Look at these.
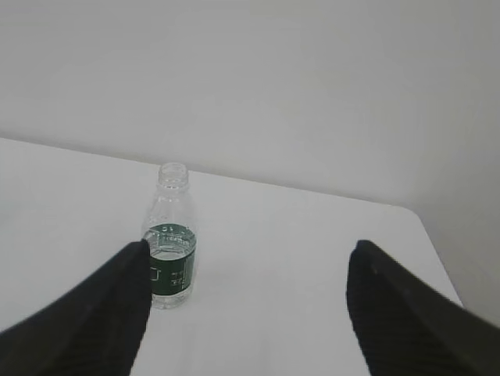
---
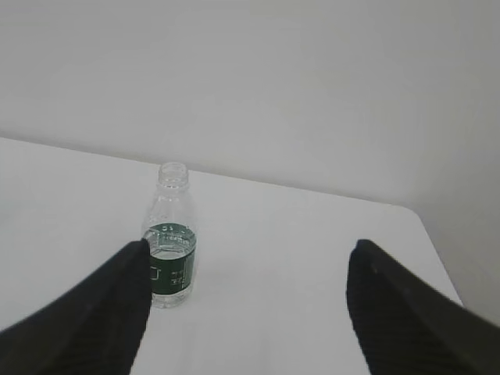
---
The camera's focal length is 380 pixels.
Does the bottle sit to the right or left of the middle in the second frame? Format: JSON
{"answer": "left"}

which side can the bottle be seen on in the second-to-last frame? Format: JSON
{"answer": "left"}

